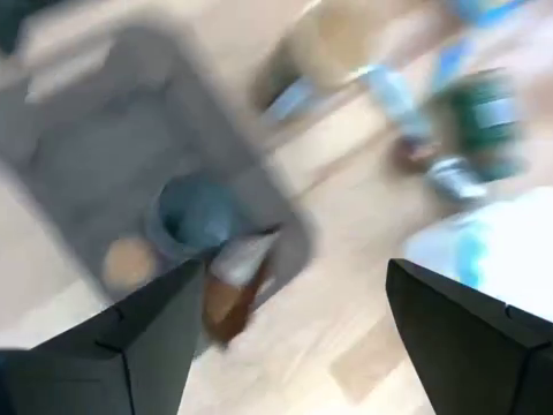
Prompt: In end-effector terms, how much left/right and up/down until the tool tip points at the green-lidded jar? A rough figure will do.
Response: right 20 centimeters, up 3 centimeters

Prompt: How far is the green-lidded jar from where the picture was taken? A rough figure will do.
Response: approximately 36 centimeters

